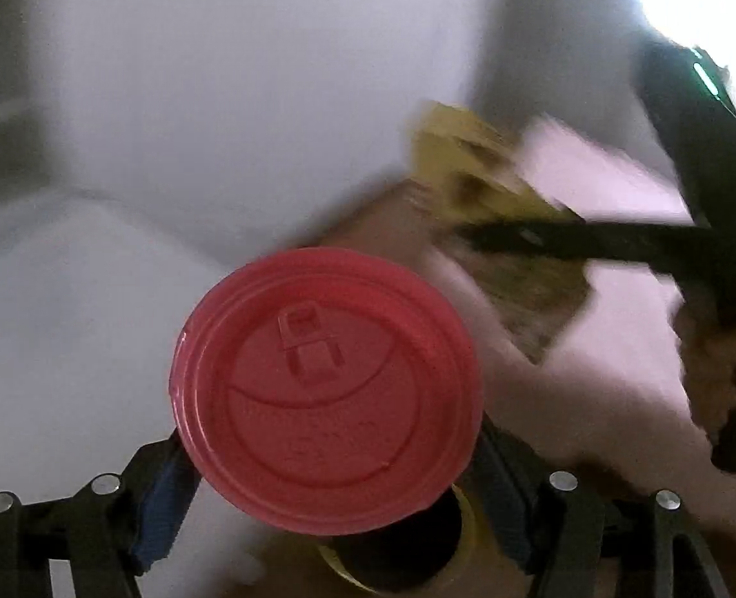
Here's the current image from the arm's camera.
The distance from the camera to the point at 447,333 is 0.095 m.
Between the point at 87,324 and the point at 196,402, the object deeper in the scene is the point at 87,324.
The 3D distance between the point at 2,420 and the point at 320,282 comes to 0.284 m.
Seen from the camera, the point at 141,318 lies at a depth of 0.296 m.
